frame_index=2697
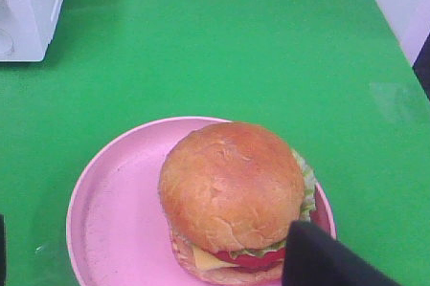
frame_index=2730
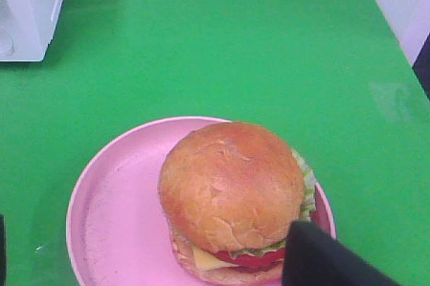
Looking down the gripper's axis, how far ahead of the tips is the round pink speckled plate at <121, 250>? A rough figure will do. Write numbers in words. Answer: nine inches
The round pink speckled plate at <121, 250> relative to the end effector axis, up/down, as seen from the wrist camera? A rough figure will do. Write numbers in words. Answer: down six inches
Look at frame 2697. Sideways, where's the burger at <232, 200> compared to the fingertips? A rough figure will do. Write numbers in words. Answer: right two inches
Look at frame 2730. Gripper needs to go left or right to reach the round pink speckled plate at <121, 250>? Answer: left
